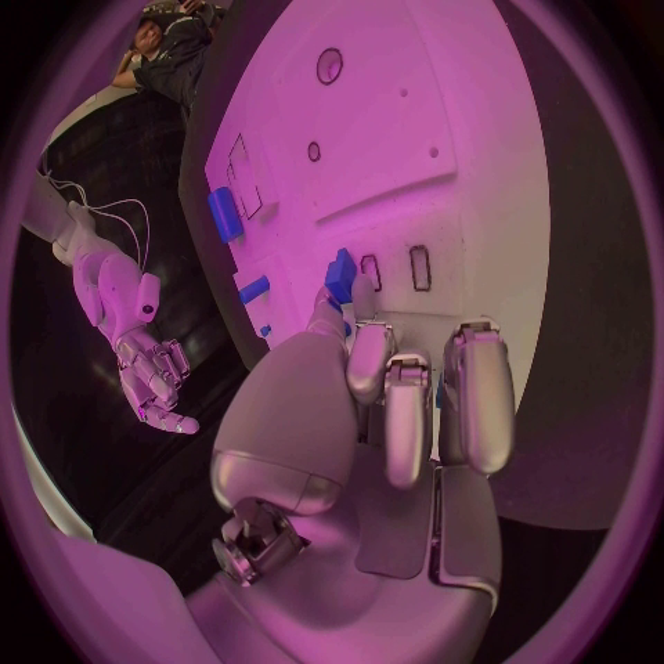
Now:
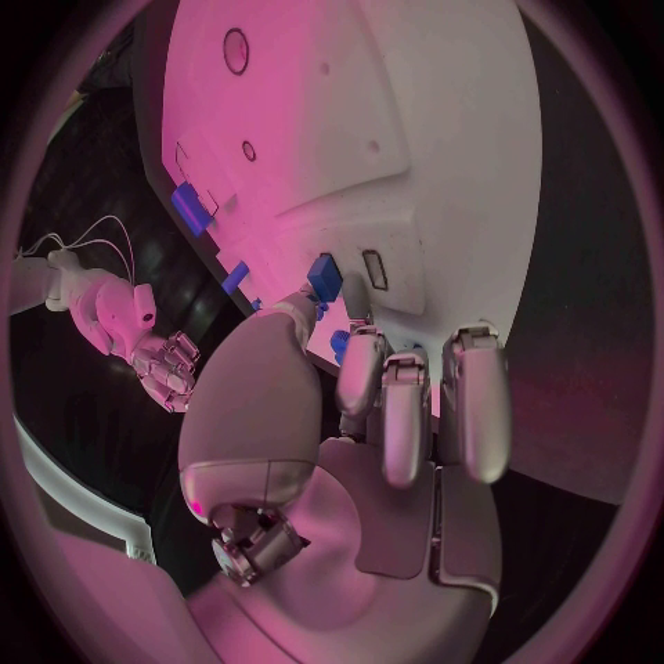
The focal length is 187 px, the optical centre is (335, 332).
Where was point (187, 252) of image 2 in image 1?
[193, 285]
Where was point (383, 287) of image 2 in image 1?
[426, 287]
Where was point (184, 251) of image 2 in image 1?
[190, 283]
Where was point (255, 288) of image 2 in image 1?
[269, 310]
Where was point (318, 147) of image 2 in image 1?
[386, 150]
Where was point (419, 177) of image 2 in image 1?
[463, 182]
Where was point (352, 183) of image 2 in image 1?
[411, 180]
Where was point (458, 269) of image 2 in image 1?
[493, 262]
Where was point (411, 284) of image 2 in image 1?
[453, 280]
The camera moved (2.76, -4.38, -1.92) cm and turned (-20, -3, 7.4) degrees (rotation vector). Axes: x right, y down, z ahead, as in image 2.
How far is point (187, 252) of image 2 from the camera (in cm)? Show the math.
In image 1: (193, 285)
Lens distortion: too large to triangulate
Depth by eye ~ 83.0 cm
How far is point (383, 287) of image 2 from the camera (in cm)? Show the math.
In image 1: (426, 287)
Lens distortion: too large to triangulate
Depth by eye ~ 11.1 cm
